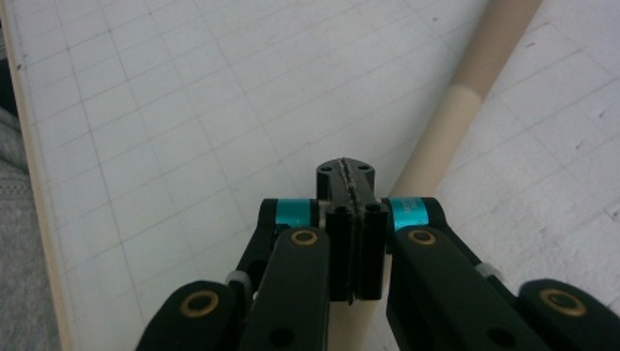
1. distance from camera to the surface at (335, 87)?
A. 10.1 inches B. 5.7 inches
B
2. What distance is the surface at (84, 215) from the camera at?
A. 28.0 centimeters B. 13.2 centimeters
B
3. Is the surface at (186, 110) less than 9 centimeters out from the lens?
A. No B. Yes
A
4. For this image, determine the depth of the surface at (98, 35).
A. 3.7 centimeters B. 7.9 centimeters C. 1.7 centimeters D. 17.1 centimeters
D
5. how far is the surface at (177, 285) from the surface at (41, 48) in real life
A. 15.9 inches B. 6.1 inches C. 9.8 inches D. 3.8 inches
B
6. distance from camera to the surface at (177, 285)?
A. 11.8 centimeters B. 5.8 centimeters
A
